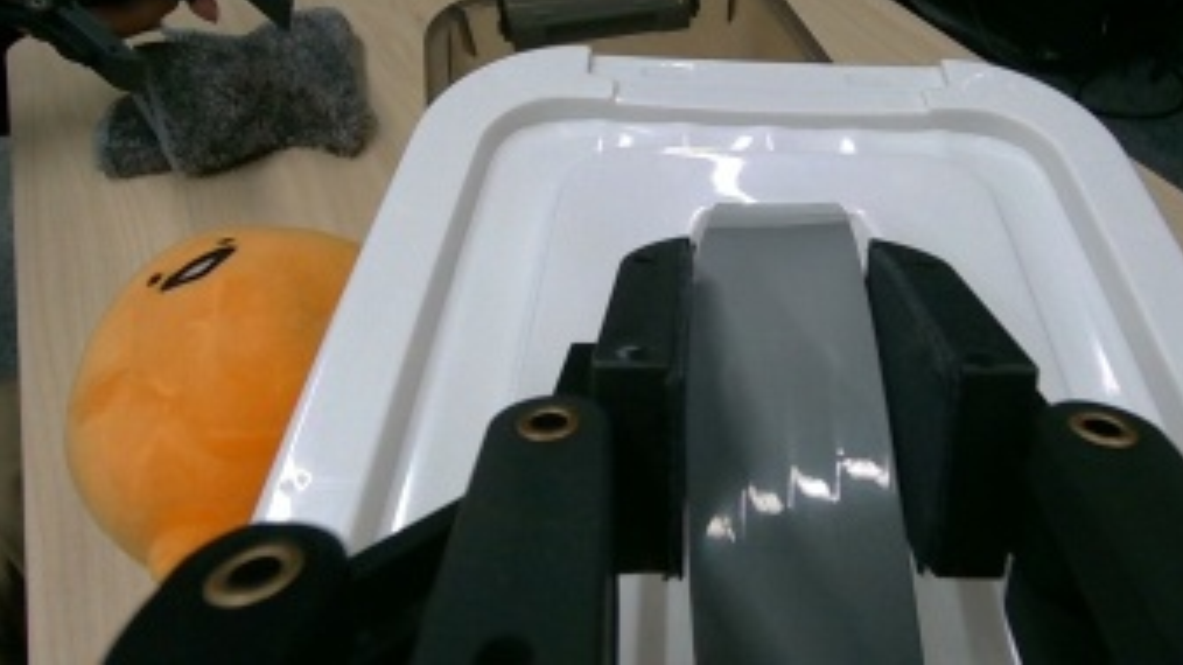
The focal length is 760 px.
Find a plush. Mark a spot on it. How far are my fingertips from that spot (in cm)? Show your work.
Where the fingertips would meet: at (763, 289), depth ≈ 11.2 cm
Plush: at (204, 341), depth ≈ 25.2 cm
Forward = object depth - fingertip depth = 25.2 - 11.2 = 14.0 cm
Right of the fingertips ≈ -17.5 cm
Down from the fingertips ≈ 2.6 cm
Total distance = sqrt(forward^2 + right^2 + down^2) = sqrt(14.0^2 + (-17.5)^2 + 2.6^2) = 22.6 cm
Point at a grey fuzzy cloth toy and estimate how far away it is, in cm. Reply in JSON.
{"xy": [253, 96], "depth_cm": 44.8}
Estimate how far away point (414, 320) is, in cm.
12.9
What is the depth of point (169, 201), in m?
0.437
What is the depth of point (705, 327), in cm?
9.2
